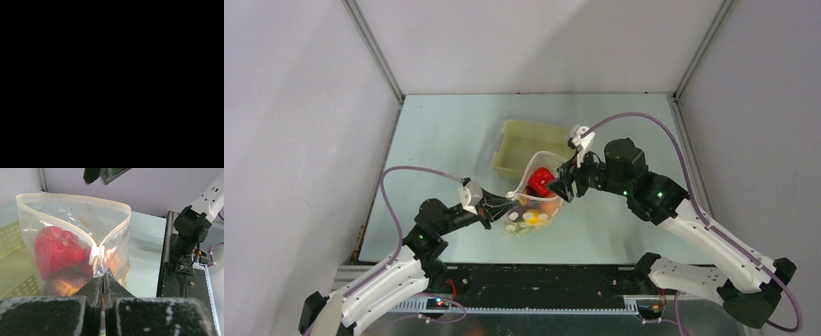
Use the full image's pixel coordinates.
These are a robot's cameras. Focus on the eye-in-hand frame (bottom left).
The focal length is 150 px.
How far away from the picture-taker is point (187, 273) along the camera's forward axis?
0.448 m

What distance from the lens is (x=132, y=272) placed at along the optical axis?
44.3 cm

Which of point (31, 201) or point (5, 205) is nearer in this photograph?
point (31, 201)

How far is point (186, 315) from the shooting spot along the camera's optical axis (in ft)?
0.106

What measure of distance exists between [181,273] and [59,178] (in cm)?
78.0

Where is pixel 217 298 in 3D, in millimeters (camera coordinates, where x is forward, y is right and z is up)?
(401, 275, -121)

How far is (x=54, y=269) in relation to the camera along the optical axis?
18.0cm

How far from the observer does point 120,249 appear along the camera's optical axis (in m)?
0.149

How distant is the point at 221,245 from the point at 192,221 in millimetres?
259

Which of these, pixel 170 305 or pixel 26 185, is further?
pixel 26 185

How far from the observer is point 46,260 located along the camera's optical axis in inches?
7.12

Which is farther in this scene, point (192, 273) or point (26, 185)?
point (26, 185)

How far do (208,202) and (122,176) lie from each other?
17.93 inches

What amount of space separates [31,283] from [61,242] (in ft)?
0.686

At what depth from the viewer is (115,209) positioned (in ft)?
0.700

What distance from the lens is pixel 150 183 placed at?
27.91 inches

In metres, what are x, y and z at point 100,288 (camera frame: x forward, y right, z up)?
(0.095, -0.007, -0.023)

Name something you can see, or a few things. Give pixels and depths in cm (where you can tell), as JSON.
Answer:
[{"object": "zipper strip", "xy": [61, 197]}, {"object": "white slider", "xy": [97, 256], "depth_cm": 11.5}, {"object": "clear polka-dot zip-top bag", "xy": [72, 220]}]
